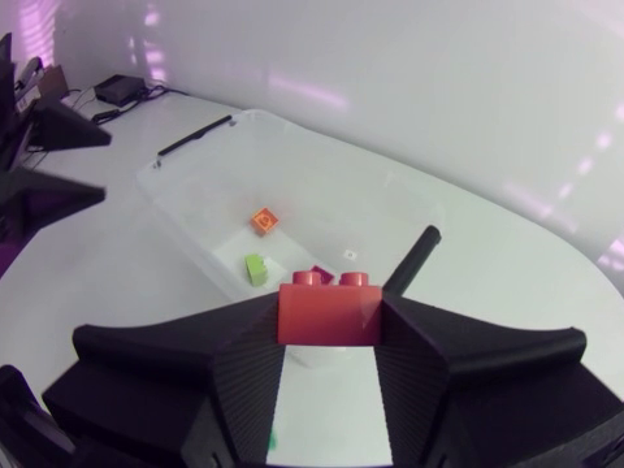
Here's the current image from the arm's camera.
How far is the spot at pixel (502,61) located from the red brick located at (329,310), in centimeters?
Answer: Around 49.9 cm, point to point.
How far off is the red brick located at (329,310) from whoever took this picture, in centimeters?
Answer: That's 8.9 cm.
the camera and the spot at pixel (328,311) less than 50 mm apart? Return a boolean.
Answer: False
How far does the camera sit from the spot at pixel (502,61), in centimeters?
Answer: It's about 34.7 cm away.
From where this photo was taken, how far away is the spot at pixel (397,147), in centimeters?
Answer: Looks like 58.1 cm.
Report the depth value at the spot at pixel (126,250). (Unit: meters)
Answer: It's about 0.424 m away.
